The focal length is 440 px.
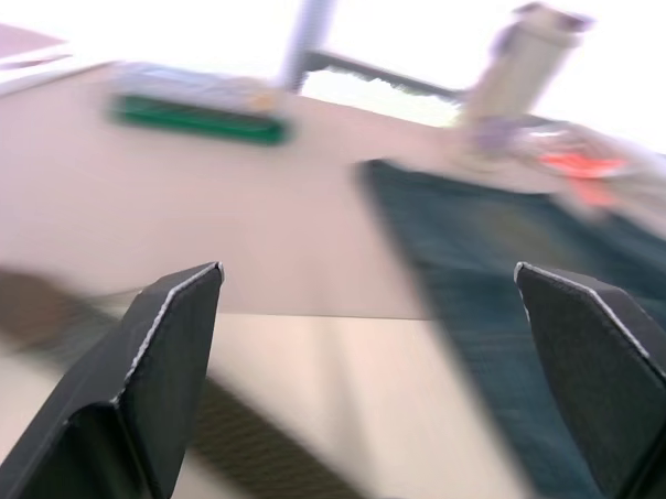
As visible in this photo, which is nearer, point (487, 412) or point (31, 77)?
point (487, 412)

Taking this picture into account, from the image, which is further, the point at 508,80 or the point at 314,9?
the point at 314,9

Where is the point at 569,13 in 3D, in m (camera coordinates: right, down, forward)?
(0.228, -0.227, 0.412)

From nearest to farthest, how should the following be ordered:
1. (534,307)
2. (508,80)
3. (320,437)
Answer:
(534,307) < (320,437) < (508,80)

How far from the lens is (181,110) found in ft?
1.210

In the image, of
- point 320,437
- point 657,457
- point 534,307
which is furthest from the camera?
point 320,437

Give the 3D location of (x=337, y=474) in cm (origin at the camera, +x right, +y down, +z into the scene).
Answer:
(0.2, 9.0, 17.4)

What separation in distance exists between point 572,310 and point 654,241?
514 millimetres

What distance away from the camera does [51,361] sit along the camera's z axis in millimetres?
179

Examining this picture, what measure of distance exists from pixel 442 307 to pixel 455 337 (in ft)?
0.080

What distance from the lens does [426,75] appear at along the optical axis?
784mm

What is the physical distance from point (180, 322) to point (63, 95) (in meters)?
0.386

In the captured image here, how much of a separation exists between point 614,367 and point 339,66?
2.461 ft

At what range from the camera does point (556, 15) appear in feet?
1.358

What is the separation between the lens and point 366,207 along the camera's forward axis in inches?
14.59

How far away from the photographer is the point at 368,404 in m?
0.207

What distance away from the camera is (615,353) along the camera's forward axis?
6.7 centimetres

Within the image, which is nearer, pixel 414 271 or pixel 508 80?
pixel 414 271

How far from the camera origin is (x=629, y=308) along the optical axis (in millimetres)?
71

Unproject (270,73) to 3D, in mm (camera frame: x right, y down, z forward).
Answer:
(-102, -290, 712)

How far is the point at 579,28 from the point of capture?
16.45 inches

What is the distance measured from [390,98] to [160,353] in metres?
0.791
